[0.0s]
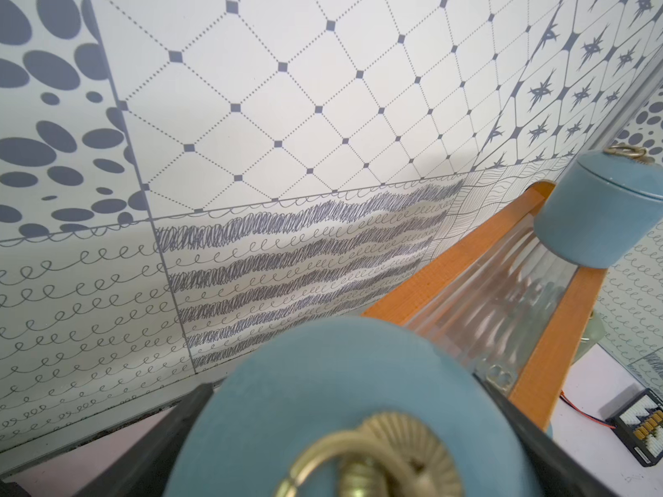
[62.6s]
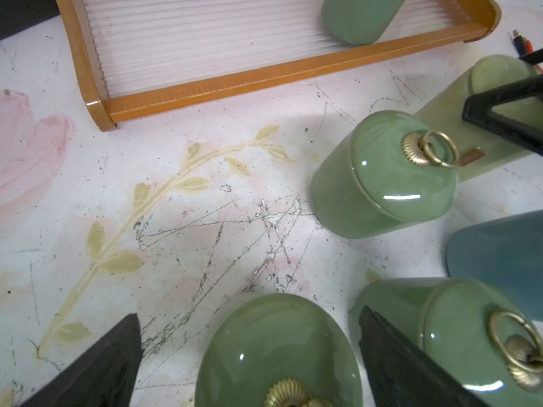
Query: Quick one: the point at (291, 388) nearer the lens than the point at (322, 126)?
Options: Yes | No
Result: Yes
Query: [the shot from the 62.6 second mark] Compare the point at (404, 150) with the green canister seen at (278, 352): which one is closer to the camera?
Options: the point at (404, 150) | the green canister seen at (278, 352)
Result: the green canister seen at (278, 352)
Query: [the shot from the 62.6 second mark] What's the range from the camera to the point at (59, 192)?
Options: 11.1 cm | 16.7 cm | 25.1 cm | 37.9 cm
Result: 16.7 cm
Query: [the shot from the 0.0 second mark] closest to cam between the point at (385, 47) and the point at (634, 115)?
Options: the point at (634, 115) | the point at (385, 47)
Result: the point at (385, 47)
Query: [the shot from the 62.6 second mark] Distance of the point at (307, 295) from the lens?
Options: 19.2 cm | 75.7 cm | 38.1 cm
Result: 19.2 cm
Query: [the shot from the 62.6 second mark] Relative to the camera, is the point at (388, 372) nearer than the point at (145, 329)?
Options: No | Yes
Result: Yes
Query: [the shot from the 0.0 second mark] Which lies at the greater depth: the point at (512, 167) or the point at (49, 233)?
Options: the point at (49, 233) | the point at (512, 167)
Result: the point at (512, 167)
